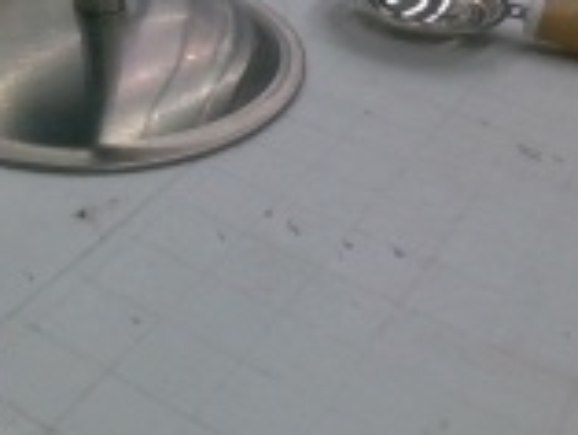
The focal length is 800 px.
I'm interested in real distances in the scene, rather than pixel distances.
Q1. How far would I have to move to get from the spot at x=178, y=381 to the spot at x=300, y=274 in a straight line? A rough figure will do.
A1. 48 millimeters

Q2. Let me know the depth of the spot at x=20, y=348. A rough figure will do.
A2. 185 millimeters

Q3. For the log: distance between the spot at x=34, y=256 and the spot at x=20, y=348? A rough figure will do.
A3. 32 millimeters

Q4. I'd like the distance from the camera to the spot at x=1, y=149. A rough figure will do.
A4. 240 millimeters

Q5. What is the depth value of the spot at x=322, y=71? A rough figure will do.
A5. 300 millimeters

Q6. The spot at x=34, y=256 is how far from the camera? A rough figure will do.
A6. 210 millimeters

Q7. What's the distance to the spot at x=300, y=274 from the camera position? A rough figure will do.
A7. 214 millimeters

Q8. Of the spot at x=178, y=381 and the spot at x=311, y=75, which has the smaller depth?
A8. The spot at x=178, y=381

